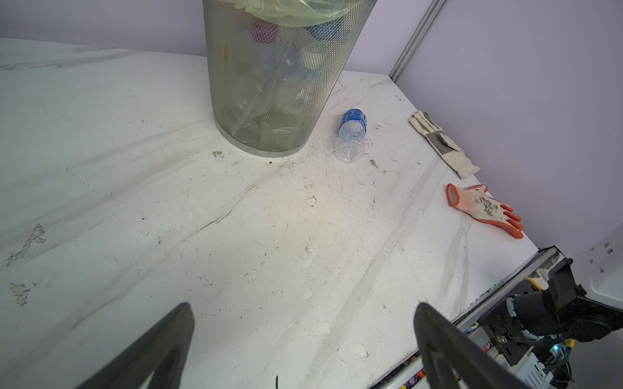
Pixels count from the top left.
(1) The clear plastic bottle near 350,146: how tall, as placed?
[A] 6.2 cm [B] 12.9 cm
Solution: [A]
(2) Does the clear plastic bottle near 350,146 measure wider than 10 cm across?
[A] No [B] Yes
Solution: [A]
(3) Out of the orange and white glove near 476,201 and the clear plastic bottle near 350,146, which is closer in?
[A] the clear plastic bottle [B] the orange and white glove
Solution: [A]
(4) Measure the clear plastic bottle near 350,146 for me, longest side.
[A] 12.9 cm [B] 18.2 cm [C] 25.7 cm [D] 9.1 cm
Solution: [A]
